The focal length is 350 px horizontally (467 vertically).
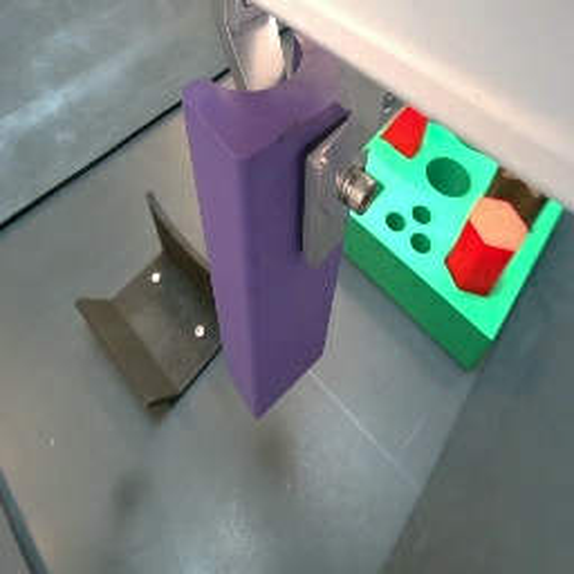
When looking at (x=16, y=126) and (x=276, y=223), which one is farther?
(x=16, y=126)

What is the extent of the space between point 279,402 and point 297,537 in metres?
0.089

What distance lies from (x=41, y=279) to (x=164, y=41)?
1.038ft

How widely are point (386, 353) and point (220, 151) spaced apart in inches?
11.35

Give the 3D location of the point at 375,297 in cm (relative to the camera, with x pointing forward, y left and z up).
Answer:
(39.3, -10.7, -0.8)

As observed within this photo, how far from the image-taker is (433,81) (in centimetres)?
6.7

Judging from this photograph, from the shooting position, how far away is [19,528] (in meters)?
0.289

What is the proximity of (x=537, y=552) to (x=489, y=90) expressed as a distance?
255 mm

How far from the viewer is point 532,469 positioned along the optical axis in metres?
0.256

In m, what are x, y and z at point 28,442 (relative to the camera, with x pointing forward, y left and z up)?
(0.318, 0.232, -0.107)

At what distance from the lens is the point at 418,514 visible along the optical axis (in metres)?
0.286

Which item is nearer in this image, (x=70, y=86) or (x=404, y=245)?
(x=404, y=245)

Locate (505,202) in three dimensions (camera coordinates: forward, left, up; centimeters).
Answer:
(31.8, -20.7, 5.8)

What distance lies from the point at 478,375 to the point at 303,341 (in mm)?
238

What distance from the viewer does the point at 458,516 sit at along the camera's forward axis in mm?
265

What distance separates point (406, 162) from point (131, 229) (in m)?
0.341

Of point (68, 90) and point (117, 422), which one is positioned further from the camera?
point (68, 90)

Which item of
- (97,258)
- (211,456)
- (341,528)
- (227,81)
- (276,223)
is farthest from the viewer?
(227,81)

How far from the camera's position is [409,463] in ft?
1.036

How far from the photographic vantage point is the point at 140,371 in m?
0.321

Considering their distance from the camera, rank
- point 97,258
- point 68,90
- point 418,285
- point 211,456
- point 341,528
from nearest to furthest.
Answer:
point 341,528 < point 211,456 < point 418,285 < point 97,258 < point 68,90

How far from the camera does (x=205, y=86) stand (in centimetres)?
13.4

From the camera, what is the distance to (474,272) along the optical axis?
320 mm
